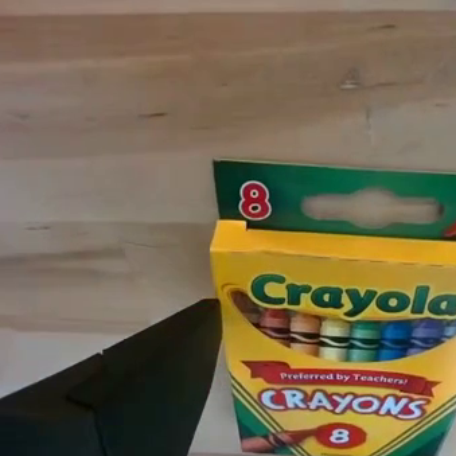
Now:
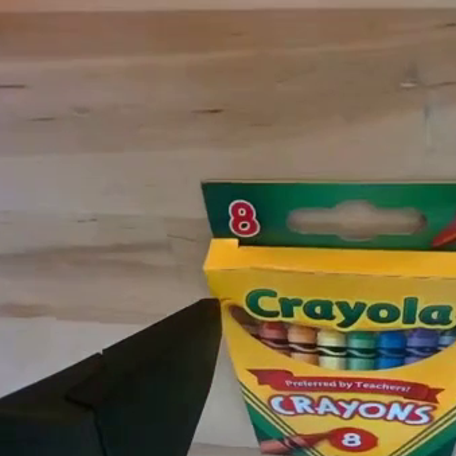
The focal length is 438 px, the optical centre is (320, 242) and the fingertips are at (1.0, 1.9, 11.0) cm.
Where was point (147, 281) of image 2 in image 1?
[103, 289]
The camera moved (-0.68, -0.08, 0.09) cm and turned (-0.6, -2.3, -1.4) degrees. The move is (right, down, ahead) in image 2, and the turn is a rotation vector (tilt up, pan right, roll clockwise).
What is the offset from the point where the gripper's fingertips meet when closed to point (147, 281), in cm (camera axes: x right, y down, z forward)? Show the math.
Match in image 1: (103, 289)
Lens distortion: small
With the camera's turn undone = (103, 289) rotated by (0.6, 2.3, 1.4) degrees = (124, 279)
Shift in x = 124 − 147 = -23 px
Pixels from centre = 124 − 320 = -196 px
Depth = (focal length × move right − pixels from centre × move ahead) ÷ shift = (438 × (-0.68) − (-196) × 0.09) ÷ (-23) = (-297.84 − (-17.64)) ÷ (-23) = -280.2 ÷ (-23) = 12.2 cm
Right of the camera = (x − centre x) × depth ÷ focal length = (147 − 320) × 12.2 ÷ 438 = -4.8 cm
Down from the camera = (y − centre y) × depth ÷ focal length = (281 − 242) × 12.2 ÷ 438 = 1.1 cm
From the fingertips = (right, down, depth) − fingertips = (-4.8, 1.1, 12.2) − (1.0, 1.9, 11.0) = (-5.8, -0.8, 1.2) cm
Is that point where the fingertips would close? no
